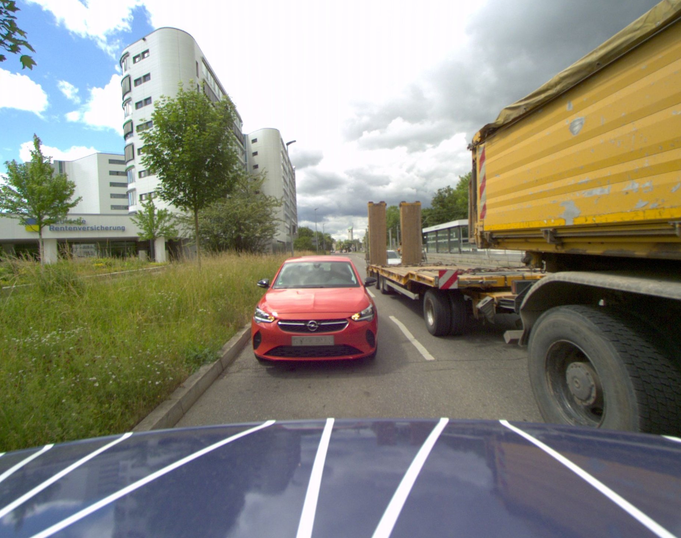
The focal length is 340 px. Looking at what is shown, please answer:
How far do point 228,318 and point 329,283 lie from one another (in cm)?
206

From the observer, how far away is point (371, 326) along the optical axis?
4.33m

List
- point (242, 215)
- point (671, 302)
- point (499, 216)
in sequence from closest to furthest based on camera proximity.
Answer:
point (671, 302)
point (499, 216)
point (242, 215)

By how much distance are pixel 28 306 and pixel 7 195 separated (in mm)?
13921

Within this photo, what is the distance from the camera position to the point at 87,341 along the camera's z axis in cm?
509

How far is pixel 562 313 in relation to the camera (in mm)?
2842

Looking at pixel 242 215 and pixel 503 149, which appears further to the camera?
pixel 242 215

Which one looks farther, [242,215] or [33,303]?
[242,215]

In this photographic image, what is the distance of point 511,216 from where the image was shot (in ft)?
9.43

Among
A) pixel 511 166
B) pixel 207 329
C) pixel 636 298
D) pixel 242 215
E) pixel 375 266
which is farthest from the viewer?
pixel 242 215

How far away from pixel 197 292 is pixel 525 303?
6.36 metres

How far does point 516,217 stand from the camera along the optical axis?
2800mm

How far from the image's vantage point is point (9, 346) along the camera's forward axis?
14.7 feet

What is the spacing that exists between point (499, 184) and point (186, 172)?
9701mm

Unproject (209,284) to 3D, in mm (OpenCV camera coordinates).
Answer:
(-2883, 327, 7364)

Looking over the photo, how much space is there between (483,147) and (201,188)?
30.4 feet

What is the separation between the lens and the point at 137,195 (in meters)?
46.8

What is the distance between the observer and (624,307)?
6.75ft

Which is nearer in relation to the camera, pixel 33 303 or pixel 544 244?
pixel 544 244

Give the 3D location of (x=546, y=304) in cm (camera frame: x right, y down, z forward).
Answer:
(152, 26, 256)

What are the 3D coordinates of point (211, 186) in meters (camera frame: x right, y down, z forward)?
(-4.36, -2.79, 11.10)

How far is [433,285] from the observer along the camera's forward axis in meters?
5.44

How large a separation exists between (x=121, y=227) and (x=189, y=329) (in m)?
36.5
